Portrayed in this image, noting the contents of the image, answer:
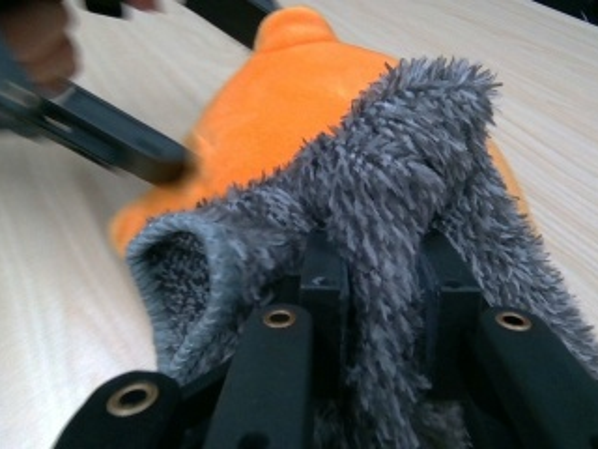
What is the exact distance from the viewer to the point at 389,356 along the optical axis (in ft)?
0.250

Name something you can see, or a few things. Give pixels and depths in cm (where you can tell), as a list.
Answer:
- grey cloth (402, 188): 8.5 cm
- plush (273, 103)

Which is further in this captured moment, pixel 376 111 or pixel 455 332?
pixel 376 111

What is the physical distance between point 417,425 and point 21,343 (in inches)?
6.90

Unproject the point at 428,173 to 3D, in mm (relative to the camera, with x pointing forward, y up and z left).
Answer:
(85, 11, -28)

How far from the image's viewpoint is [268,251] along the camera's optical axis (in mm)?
92

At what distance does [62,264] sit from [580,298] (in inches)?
10.06

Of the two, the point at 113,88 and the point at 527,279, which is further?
the point at 113,88

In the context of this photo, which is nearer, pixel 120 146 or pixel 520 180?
pixel 120 146

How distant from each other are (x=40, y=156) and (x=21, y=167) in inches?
0.49

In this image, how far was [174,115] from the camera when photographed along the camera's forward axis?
291 millimetres

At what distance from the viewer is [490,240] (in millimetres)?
92

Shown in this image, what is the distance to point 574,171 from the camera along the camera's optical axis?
25.0 cm

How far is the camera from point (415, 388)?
76 millimetres

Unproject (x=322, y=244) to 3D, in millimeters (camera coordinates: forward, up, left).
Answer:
(88, -4, -5)

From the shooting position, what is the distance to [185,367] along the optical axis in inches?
3.60

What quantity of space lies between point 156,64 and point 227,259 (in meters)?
0.300

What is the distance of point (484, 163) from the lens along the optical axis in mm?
92
